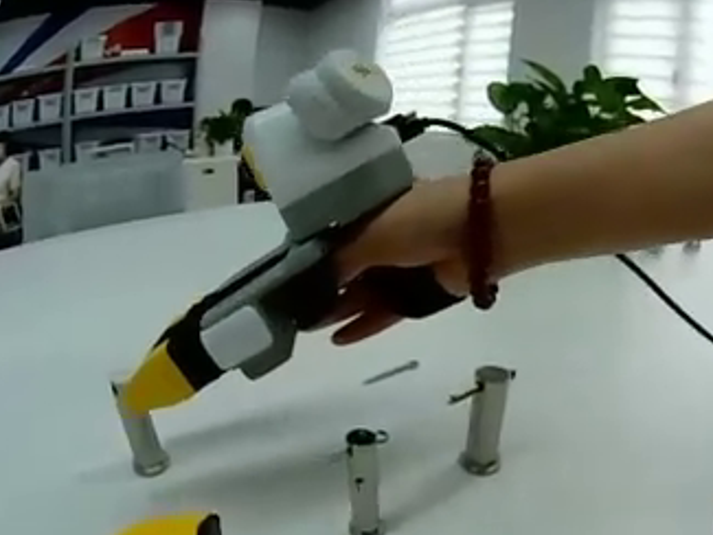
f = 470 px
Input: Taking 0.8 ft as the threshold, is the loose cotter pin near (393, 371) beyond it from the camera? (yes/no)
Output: yes
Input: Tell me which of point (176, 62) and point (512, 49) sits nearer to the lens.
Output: point (512, 49)
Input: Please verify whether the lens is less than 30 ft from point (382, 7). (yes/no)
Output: yes
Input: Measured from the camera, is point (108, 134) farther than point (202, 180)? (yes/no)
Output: yes
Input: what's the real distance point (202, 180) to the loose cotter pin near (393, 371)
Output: roughly 9.1 ft
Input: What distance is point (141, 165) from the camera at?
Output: roughly 3.4 ft
